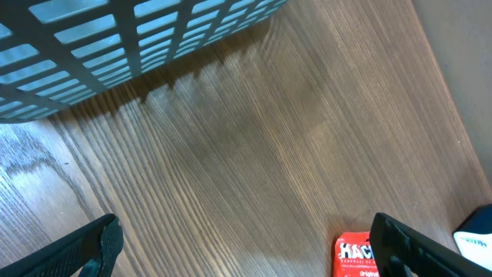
lateral move to align with the red snack packet (millimeters) = right 156
fingertips to the red snack packet along approach axis (millimeters) = 171
the red snack packet vertical alignment error from the gripper's centerline, hand camera (millimeters) = down 248
